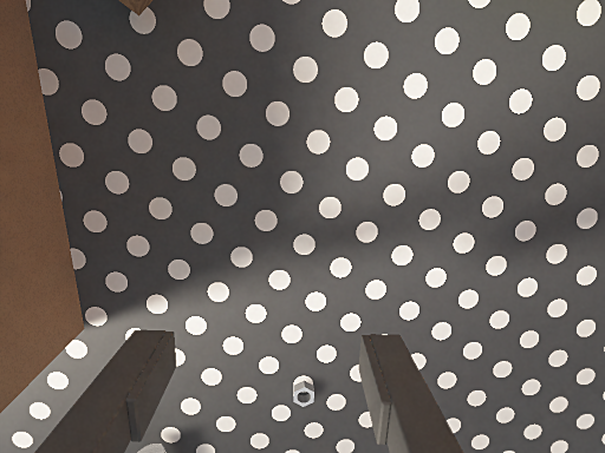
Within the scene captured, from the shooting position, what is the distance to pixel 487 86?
149 mm

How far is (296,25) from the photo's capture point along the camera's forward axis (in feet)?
0.458

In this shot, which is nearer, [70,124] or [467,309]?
[70,124]

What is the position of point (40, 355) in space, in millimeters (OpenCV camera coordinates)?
(-96, 48, 137)

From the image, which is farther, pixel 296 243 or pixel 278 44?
pixel 296 243

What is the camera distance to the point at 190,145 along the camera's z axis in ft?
0.489

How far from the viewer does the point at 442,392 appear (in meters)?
0.185

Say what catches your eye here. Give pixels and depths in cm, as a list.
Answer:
- nut (304, 399): 17.9 cm

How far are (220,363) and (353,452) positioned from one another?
0.280 feet

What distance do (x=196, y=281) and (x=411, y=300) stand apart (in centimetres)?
9.8

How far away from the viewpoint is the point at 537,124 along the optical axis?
15.3 centimetres

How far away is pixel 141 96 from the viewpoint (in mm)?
144

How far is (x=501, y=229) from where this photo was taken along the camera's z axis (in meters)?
0.165

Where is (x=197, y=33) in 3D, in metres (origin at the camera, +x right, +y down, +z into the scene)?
(-0.039, -0.072, 0.139)

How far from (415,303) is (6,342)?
0.515 ft

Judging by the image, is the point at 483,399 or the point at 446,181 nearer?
the point at 446,181

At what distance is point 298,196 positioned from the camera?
15.6 centimetres

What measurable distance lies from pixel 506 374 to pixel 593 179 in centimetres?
10.0
